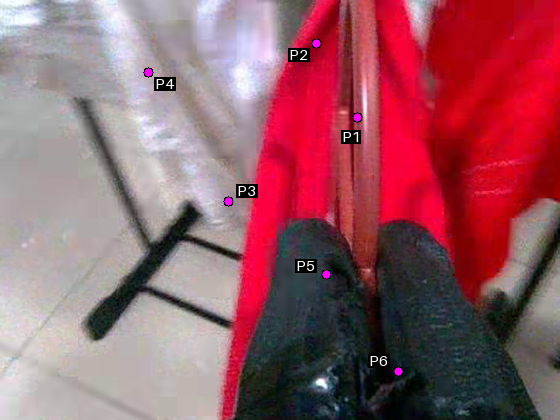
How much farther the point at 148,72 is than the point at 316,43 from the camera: 27.7 centimetres.
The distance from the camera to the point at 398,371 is 6.1 centimetres.
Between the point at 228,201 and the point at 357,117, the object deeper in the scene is the point at 228,201.
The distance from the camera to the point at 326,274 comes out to 7.1 centimetres.
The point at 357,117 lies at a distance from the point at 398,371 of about 4.5 centimetres.
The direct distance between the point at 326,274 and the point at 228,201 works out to 51.9 centimetres.
